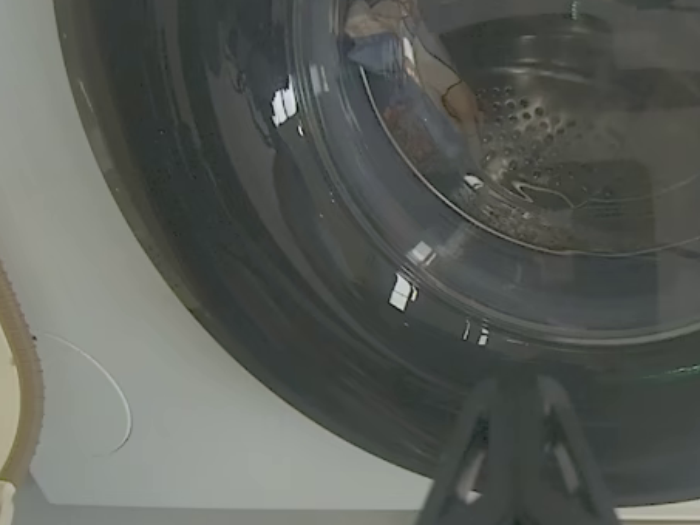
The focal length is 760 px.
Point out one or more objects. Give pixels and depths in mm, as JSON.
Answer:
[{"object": "drum", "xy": [552, 111], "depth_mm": 386}]

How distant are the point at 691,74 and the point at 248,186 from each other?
0.751 ft

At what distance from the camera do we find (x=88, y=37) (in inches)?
15.19

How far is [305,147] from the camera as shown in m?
0.41

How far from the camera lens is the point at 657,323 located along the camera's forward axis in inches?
15.25

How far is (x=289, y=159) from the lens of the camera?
40.8cm

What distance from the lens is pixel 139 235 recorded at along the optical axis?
1.399ft

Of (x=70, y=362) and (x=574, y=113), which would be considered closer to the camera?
(x=574, y=113)

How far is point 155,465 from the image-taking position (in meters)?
0.58

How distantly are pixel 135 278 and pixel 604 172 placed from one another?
28.9cm

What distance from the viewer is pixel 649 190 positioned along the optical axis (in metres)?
0.38

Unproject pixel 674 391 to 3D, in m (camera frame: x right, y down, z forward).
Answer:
(0.178, 0.071, 0.385)

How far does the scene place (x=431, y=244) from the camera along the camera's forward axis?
435 mm

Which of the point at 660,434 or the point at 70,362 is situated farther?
the point at 70,362

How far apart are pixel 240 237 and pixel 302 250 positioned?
3.1 centimetres

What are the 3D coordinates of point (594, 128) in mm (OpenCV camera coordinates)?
(127, -70, 381)

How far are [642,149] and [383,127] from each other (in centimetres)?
13.8
